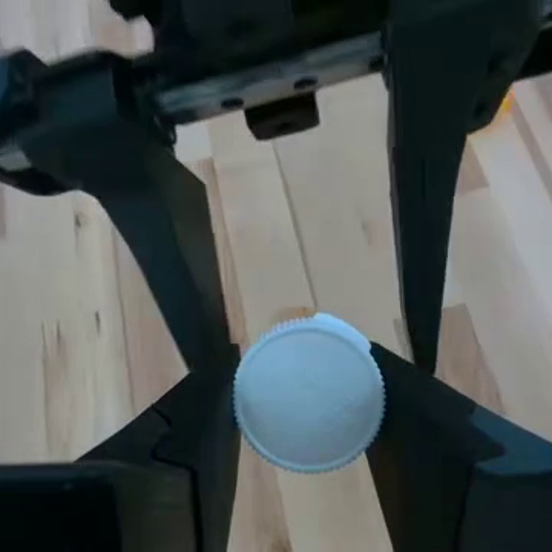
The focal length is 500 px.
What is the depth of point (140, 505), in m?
0.041
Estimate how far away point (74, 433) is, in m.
0.295
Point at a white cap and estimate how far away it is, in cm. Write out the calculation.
Location: (308, 396)
Opposite edges: (289, 321), (326, 469)
Apparent size = sqrt((326 - 289)^2 + (469 - 321)^2) = 153 px
True size ≈ 2.6 cm
Depth = focal length * true size / apparent size = 500 * 2.6 / 153 = 8.5 cm
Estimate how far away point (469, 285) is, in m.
0.307
